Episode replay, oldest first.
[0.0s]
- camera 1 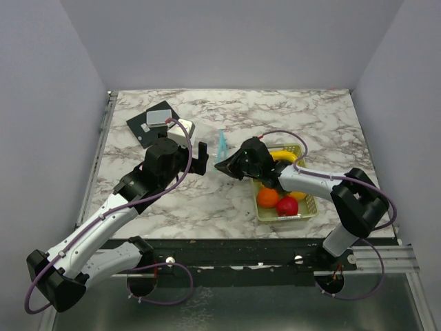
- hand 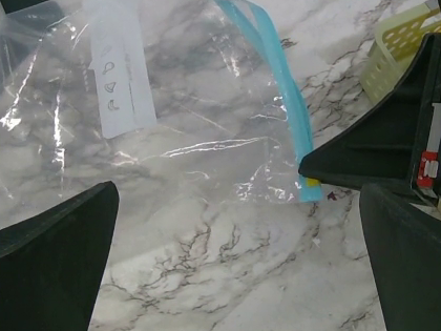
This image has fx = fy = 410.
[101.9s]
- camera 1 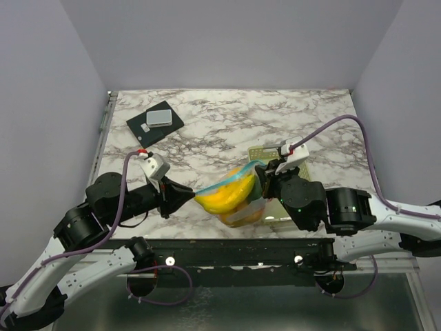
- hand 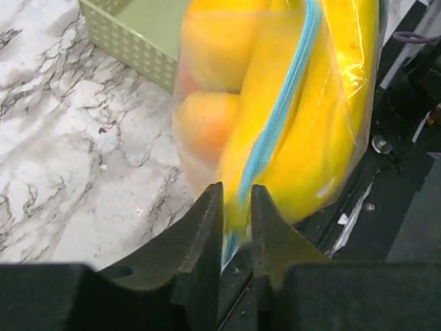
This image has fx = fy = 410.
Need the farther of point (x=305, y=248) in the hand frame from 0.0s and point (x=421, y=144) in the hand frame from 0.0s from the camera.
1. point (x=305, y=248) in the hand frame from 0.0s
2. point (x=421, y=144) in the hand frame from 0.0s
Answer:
1
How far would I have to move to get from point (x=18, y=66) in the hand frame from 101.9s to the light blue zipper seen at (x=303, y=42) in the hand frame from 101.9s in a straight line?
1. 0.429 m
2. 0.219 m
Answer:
1
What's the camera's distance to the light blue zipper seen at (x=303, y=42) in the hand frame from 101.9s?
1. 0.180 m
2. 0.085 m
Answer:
1
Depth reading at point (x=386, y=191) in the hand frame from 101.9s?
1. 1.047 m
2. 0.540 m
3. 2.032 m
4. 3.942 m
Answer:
2
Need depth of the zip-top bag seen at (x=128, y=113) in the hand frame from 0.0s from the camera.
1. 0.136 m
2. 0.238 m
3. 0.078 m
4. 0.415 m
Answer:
4
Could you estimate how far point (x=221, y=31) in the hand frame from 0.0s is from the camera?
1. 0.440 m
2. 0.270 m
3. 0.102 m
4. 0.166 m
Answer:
1
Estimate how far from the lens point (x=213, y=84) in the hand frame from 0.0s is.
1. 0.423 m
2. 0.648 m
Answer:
1
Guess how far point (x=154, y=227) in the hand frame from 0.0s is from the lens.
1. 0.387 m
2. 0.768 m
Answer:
1
